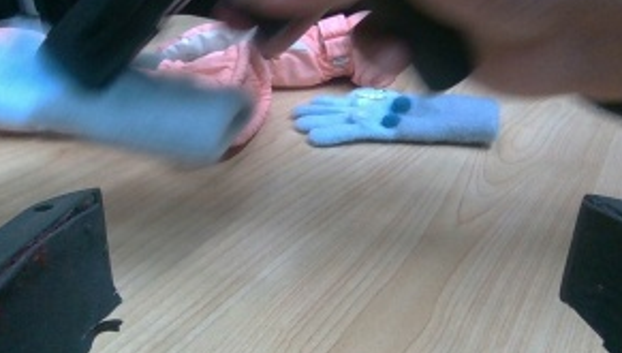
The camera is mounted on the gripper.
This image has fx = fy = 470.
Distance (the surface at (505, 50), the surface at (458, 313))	9.6 cm
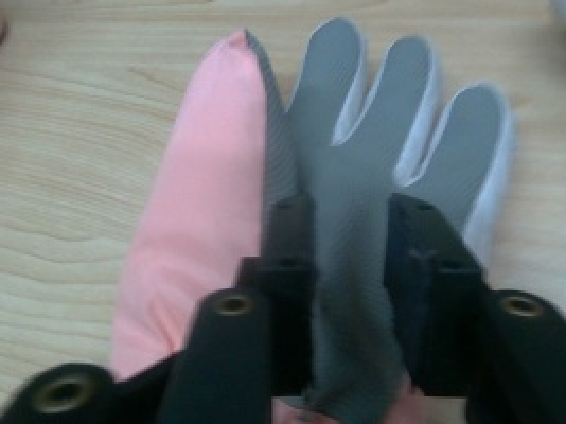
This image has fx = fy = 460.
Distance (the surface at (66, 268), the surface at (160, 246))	4.5 cm
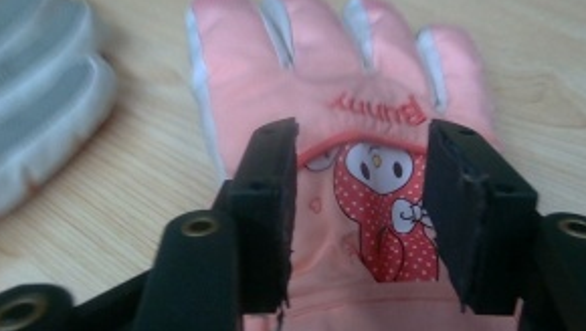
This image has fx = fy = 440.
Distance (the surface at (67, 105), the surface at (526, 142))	17.9 cm
